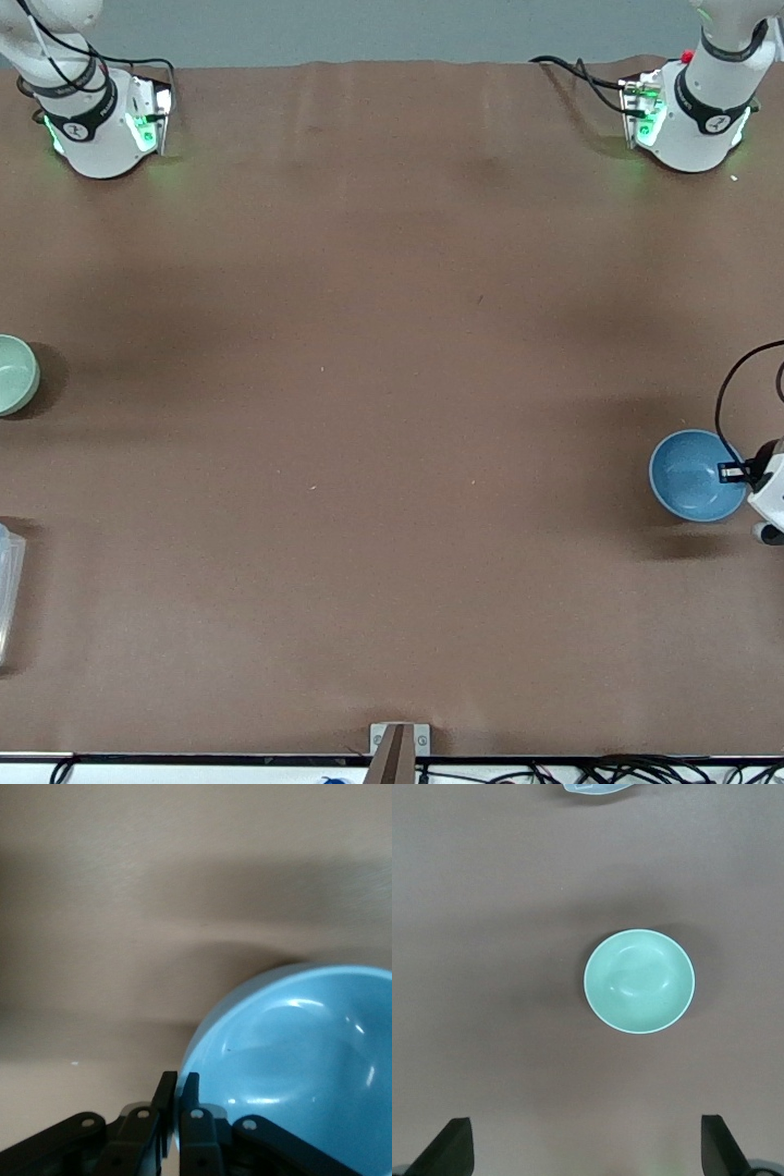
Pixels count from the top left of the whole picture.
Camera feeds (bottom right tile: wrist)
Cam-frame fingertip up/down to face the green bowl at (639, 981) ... Up
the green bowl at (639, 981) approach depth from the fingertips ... 35.4cm
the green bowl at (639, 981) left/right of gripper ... Right
